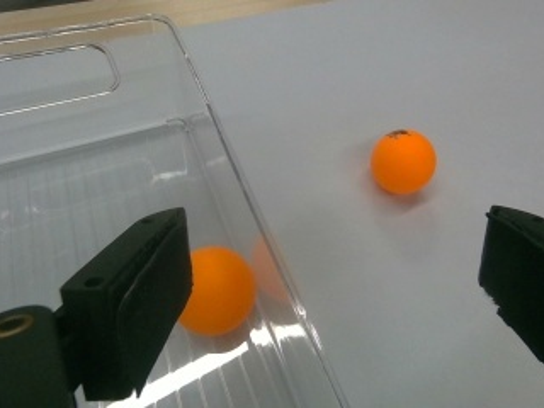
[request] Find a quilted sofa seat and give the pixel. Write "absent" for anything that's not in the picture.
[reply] absent
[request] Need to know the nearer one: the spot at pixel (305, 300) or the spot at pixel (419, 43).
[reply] Going with the spot at pixel (305, 300).
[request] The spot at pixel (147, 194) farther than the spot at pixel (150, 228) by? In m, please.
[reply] The spot at pixel (147, 194) is farther by 0.144m.
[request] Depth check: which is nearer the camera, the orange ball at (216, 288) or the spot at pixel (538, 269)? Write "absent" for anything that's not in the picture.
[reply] the spot at pixel (538, 269)
